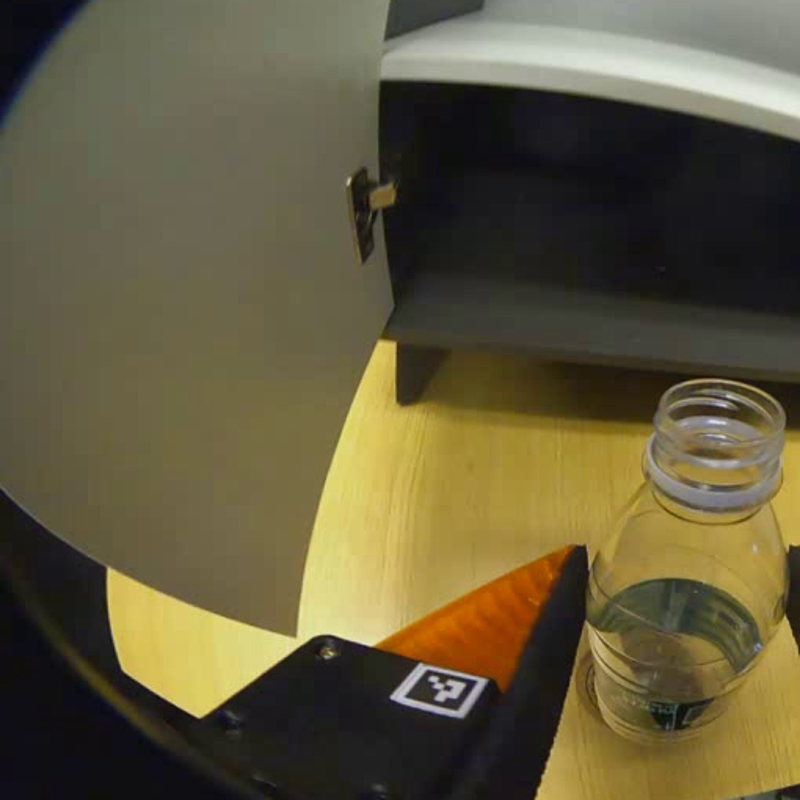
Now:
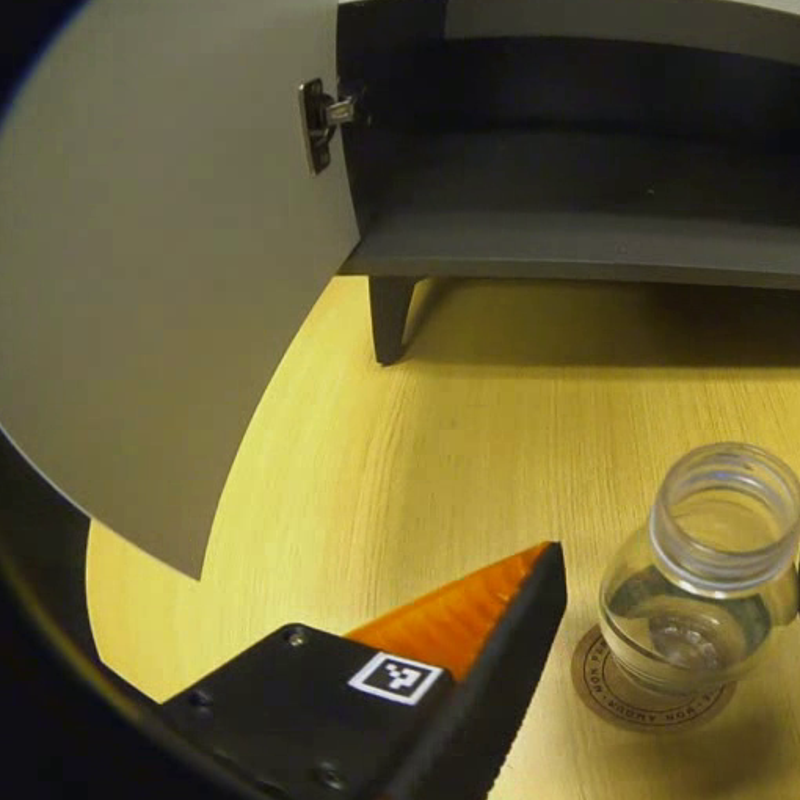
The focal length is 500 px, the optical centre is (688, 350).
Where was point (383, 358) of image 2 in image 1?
[402, 398]
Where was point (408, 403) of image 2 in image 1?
[427, 445]
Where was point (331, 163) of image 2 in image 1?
[374, 248]
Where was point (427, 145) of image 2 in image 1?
[450, 189]
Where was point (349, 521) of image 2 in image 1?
[378, 552]
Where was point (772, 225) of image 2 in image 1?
[769, 312]
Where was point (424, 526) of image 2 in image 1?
[447, 560]
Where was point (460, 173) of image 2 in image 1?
[485, 231]
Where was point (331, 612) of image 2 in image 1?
[364, 628]
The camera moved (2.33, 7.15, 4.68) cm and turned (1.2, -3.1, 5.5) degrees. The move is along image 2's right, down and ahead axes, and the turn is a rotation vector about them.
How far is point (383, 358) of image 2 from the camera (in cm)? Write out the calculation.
Match in image 1: (402, 398)
Lens distortion: too large to triangulate
Depth ≈ 34.7 cm
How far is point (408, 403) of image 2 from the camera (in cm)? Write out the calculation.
Match in image 1: (427, 445)
Lens distortion: too large to triangulate
Depth ≈ 33.2 cm
